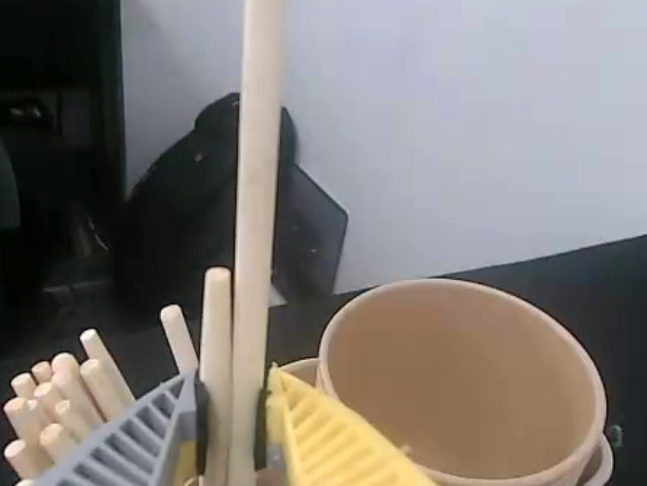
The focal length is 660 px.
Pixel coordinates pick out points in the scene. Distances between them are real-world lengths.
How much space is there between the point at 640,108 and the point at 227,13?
38.29 inches

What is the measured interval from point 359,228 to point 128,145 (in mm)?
750

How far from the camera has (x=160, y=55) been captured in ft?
4.909

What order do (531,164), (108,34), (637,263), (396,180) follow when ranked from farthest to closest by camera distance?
(108,34)
(396,180)
(531,164)
(637,263)

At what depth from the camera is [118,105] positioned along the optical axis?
60.63 inches

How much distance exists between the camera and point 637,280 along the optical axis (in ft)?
1.925

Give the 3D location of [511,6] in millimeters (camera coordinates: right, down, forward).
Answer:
(221, -279, 813)

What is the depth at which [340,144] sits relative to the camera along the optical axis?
1170mm

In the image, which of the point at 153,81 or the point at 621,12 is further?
the point at 153,81

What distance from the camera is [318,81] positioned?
1197mm

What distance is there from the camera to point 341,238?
122.0cm

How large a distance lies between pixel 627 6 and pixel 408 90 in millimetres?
352

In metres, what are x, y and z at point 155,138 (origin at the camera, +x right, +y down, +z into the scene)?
(-0.410, -0.256, 1.607)

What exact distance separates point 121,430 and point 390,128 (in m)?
0.974

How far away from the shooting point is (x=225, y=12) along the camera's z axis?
1432 mm

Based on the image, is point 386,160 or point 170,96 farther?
point 170,96

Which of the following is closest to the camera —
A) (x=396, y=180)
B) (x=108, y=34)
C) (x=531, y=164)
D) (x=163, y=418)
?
(x=163, y=418)

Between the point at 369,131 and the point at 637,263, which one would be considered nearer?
the point at 637,263

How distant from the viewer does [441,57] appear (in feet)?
3.030

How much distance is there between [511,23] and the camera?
817 mm

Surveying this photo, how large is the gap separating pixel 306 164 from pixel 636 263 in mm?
757

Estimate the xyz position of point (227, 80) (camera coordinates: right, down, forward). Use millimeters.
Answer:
(-220, -368, 1508)

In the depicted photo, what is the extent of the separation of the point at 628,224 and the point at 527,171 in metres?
0.142
